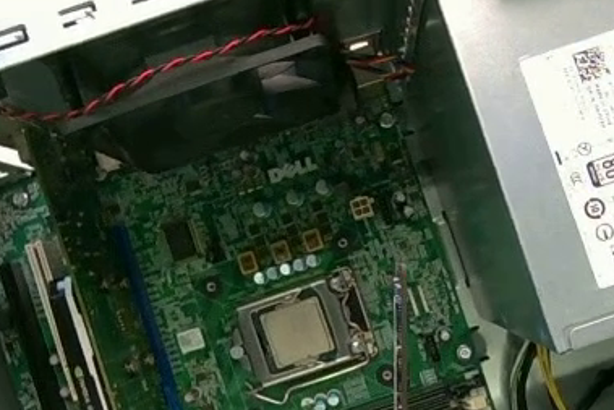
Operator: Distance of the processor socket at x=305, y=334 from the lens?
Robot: ~340 millimeters
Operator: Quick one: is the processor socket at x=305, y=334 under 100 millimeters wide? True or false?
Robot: True
